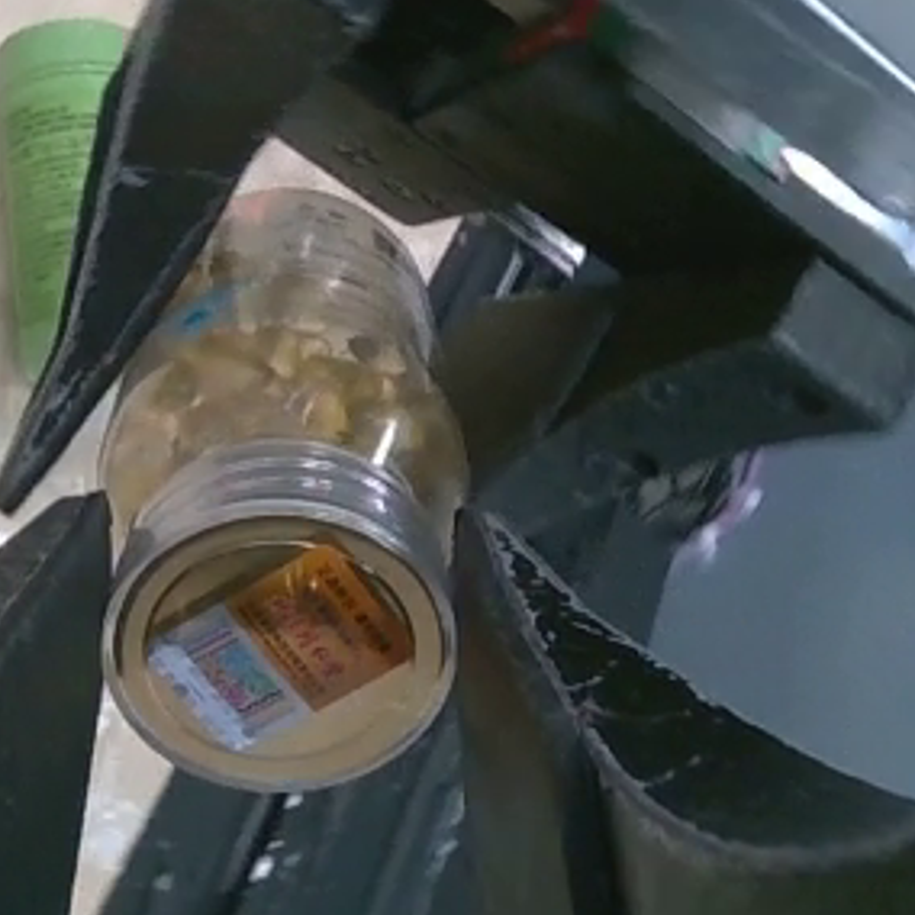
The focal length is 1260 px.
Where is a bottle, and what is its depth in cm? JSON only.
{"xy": [281, 459], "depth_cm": 14.3}
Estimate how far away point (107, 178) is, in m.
0.165
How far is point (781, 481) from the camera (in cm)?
61.6
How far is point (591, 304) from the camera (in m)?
0.190
